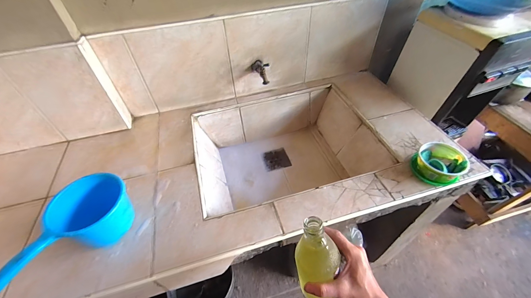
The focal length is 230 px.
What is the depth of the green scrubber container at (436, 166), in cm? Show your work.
Edges: (410, 163), (470, 163)
Actual size ~ 16.2 cm
Apparent size = 470 - 410 = 60 px
Depth = focal length * actual size / apparent size = 230 * 16.2 / 60 = 62.1 cm
